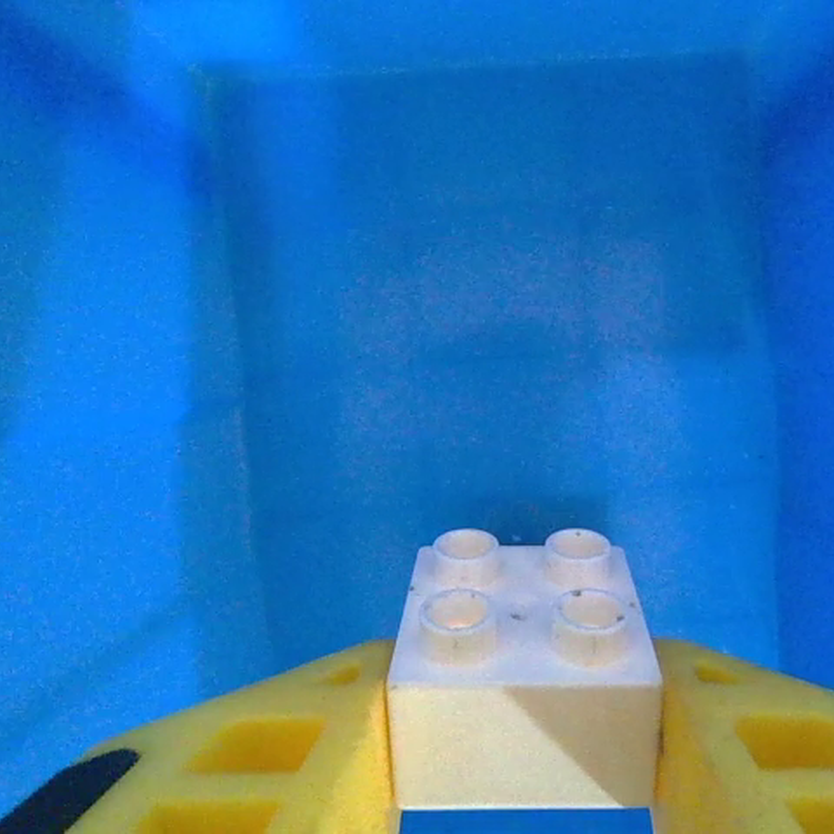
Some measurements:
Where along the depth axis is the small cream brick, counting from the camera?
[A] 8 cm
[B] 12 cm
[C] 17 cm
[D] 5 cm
[A] 8 cm
